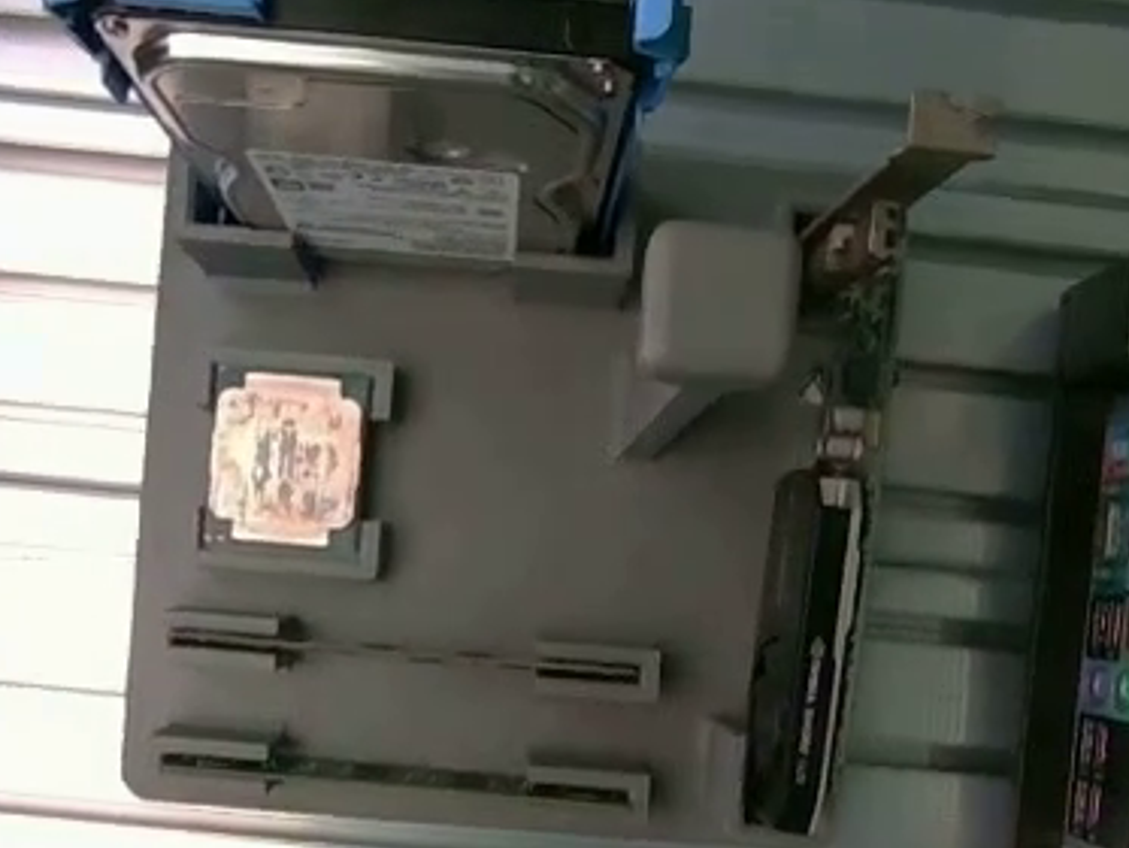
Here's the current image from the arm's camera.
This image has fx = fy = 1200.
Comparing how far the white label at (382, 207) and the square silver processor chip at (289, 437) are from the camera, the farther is the square silver processor chip.
